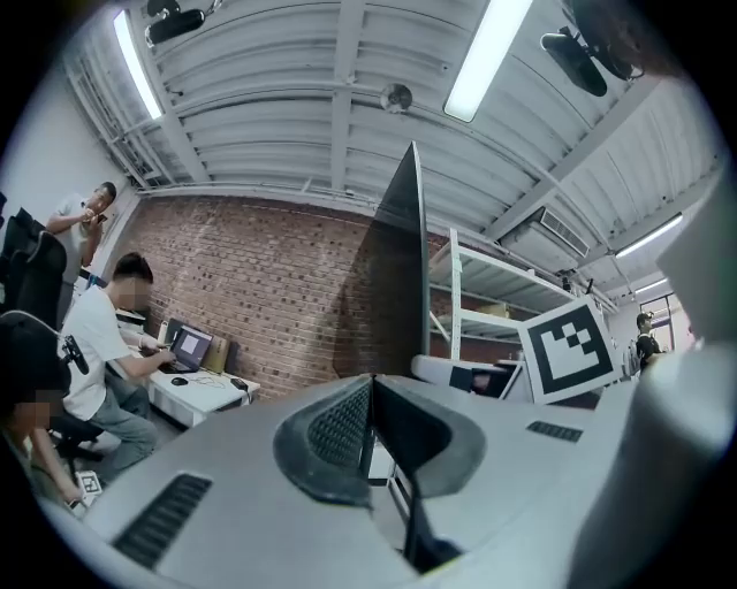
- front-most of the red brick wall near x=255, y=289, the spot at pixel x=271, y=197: the red brick wall near x=255, y=289
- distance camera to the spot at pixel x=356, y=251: 5.5 feet
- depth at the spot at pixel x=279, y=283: 4.8 feet
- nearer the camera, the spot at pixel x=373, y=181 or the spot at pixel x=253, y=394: the spot at pixel x=253, y=394
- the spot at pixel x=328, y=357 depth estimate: 4.4 feet
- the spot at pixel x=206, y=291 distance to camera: 4.3 feet
